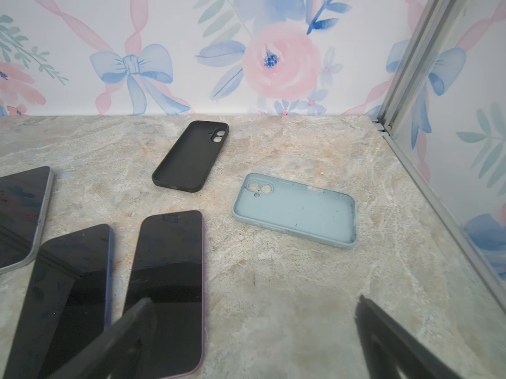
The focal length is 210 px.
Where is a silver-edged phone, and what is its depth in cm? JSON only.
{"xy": [3, 219], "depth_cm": 25.2}
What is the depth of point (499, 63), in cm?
26.8
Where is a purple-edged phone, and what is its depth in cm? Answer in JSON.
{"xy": [168, 279], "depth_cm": 20.7}
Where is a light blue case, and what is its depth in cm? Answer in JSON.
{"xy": [296, 210], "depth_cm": 26.5}
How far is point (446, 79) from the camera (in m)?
0.339
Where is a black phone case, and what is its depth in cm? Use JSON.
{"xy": [191, 155], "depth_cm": 33.0}
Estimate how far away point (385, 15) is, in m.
0.348
